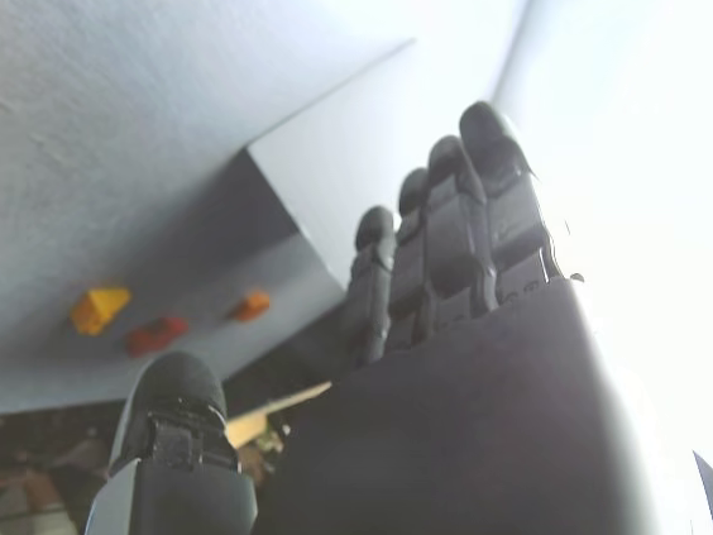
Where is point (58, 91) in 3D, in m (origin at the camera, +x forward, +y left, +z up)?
(0.182, 0.126, 0.074)

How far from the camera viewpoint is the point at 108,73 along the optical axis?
188 millimetres

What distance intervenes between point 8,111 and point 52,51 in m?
0.034

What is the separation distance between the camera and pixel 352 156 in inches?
10.76

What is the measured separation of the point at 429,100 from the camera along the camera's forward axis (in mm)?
281

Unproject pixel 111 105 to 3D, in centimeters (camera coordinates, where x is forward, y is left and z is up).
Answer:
(20.2, 11.5, 7.6)

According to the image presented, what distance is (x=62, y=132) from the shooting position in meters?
0.200

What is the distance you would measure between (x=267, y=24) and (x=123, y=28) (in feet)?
0.220

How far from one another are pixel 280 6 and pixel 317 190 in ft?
0.327

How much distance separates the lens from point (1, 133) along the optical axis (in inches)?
7.23

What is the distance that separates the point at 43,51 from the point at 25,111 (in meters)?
0.031

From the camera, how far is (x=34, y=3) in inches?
5.88

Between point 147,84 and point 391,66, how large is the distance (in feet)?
0.517

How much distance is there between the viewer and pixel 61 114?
19.1 cm

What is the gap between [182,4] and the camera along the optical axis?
18.0 centimetres

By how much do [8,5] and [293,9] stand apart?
11.8 cm

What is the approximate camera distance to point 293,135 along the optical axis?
0.916 feet

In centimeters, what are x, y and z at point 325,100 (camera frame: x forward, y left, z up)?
(28.5, 2.1, 11.2)
